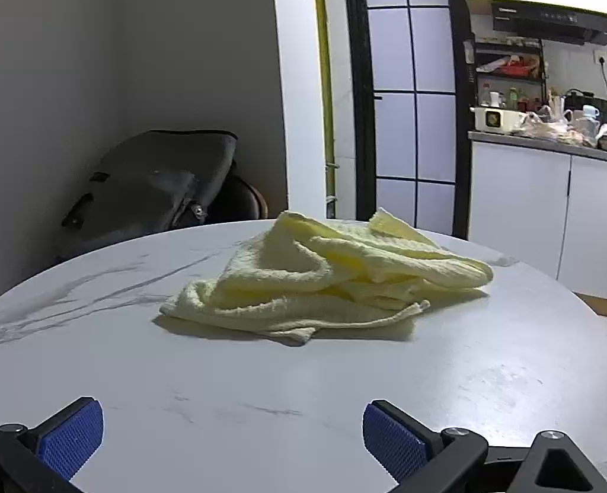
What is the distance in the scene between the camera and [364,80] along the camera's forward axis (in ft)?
8.36

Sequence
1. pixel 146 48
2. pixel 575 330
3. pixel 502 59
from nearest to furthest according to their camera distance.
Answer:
pixel 575 330 < pixel 146 48 < pixel 502 59

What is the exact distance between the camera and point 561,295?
368 mm

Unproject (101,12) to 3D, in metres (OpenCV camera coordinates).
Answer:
(-0.514, -0.658, 0.987)

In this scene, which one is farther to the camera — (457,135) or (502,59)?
(457,135)

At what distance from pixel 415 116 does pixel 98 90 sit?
1.96m

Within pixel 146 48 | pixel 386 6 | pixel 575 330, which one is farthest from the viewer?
pixel 386 6

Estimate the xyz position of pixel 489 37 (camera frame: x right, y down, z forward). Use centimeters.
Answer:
(107.9, -119.2, 212.6)

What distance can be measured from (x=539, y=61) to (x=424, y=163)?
3.166ft

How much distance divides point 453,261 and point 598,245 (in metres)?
1.92

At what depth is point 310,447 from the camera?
19.6cm

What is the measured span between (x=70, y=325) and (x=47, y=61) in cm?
87.0

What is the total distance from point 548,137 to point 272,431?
2.06 metres

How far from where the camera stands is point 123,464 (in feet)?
0.58

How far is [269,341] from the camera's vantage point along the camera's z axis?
0.30 metres

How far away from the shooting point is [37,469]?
63 mm

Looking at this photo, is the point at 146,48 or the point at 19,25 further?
the point at 146,48

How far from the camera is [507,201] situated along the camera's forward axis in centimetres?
193.7

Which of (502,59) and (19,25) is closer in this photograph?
(19,25)

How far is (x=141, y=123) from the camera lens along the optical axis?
1121 millimetres

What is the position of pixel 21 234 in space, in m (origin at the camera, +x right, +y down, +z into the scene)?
(-0.646, -0.043, 0.871)

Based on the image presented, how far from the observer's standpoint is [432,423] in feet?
0.69

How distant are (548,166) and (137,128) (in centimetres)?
172.3
